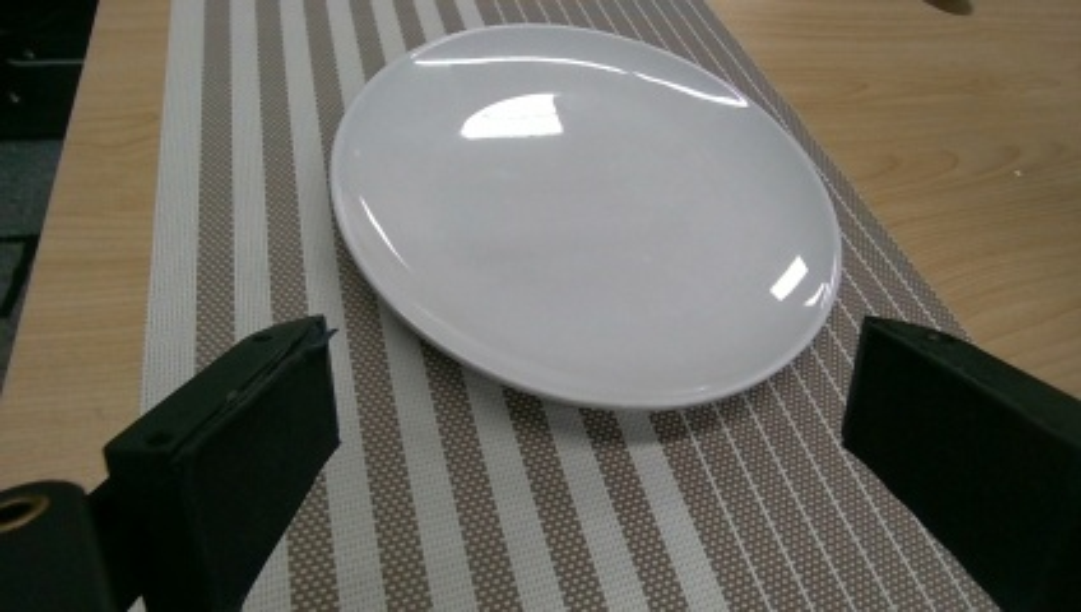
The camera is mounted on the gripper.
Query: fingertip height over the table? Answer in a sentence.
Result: The tool tip's height over the table is 70 millimetres.
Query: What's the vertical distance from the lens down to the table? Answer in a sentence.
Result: The lens's height over the table is 166 millimetres.
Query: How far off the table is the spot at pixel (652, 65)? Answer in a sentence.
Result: Measured up from the table, the spot at pixel (652, 65) is at 16 millimetres.
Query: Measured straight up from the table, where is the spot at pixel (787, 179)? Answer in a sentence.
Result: The spot at pixel (787, 179) is 15 millimetres above the table.
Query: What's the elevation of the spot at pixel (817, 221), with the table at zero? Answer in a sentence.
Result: Relative to the table, the height of the spot at pixel (817, 221) is 17 millimetres.
